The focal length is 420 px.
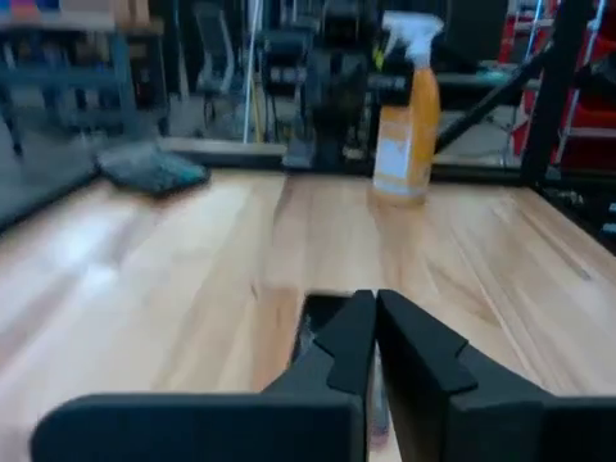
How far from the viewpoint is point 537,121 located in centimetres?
67.8

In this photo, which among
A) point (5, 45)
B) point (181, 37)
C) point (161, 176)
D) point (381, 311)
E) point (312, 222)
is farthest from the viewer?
point (181, 37)

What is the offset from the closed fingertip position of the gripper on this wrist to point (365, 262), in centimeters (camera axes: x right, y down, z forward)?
(4.7, 1.5, 35.7)

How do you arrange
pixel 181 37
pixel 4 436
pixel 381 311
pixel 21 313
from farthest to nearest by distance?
pixel 181 37
pixel 21 313
pixel 4 436
pixel 381 311

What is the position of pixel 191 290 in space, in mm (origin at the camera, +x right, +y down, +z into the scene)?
(-111, 57, 407)

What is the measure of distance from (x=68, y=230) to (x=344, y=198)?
0.37 meters

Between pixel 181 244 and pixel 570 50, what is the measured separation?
2.114ft

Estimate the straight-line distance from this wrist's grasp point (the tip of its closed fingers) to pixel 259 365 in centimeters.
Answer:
23.1

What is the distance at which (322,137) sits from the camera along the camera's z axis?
0.72 meters

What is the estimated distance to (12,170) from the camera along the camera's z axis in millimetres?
3399

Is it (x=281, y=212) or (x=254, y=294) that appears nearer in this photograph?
(x=254, y=294)

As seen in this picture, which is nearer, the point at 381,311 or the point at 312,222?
the point at 381,311

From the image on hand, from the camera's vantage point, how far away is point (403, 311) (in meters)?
0.09

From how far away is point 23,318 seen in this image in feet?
1.20

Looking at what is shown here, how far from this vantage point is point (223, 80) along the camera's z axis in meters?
4.45

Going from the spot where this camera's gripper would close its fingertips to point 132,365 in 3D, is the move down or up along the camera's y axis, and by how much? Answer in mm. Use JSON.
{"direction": "down", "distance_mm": 80}

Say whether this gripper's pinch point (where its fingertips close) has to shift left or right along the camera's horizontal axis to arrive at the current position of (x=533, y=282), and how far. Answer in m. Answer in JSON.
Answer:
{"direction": "right", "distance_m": 0.226}

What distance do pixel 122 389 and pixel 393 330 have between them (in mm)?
271

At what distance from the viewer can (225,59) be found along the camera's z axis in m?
4.38

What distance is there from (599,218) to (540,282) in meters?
0.41

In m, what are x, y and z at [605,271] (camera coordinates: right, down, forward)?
(0.350, 0.048, 0.460)

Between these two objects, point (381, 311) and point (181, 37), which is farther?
point (181, 37)

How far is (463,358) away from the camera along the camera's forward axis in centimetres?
6.6

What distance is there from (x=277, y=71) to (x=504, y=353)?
1.404ft

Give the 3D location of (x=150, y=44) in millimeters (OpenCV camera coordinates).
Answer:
(-1235, -1476, 3378)

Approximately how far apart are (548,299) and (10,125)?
479.4 centimetres

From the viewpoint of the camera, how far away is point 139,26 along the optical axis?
293.5cm
